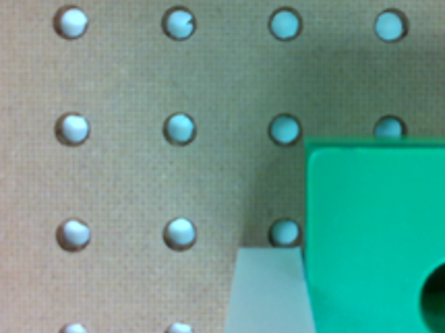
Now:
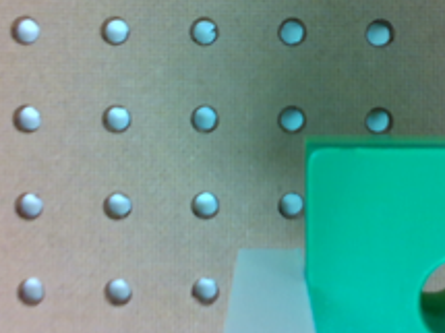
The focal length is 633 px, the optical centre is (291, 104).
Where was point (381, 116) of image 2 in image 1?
[393, 126]
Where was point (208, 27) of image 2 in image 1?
[183, 18]
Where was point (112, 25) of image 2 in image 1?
[67, 16]
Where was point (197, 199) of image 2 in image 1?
[170, 226]
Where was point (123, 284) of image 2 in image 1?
[80, 329]
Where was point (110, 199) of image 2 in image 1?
[65, 226]
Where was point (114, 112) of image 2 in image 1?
[70, 121]
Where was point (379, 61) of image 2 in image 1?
[391, 58]
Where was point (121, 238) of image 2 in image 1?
[77, 274]
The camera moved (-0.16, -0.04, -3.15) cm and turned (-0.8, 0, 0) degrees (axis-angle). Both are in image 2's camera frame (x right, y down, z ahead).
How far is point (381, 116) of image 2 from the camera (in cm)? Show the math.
Same point in image 1: (393, 126)
Lens distortion: small
Without the rotation = (393, 126) rotated by (0.8, 0, 0) degrees = (393, 117)
Shift in x = 393 − 381 = 12 px
Pixels from centre = 393 − 291 = 102 px
Depth = (focal length × move right − pixels from centre × move ahead) ÷ shift = (633 × (-0.16) − 102 × (-3.15)) ÷ 12 = (-101.28 − (-321.3)) ÷ 12 = 220.02 ÷ 12 = 18.3 cm
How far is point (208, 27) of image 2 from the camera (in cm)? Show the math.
Same point in image 1: (183, 18)
Lens distortion: small
Without the rotation = (183, 18) rotated by (0.8, 0, 0) degrees = (183, 9)
Shift in x = 183 − 208 = -25 px
Pixels from centre = 183 − 291 = -108 px
Depth = (focal length × move right − pixels from centre × move ahead) ÷ shift = (633 × (-0.16) − (-108) × (-3.15)) ÷ (-25) = (-101.28 − 340.2) ÷ (-25) = -441.48 ÷ (-25) = 17.7 cm
